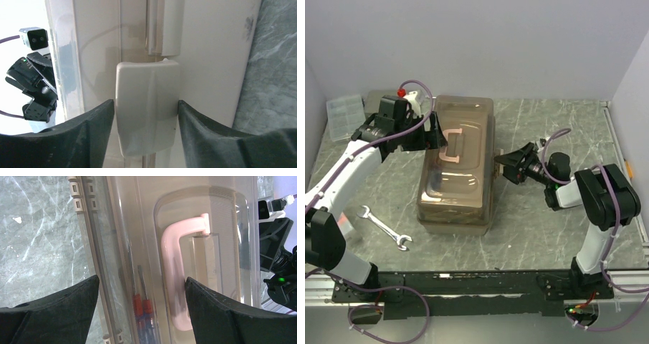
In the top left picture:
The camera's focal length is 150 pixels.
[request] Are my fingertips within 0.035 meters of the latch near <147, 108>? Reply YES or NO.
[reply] YES.
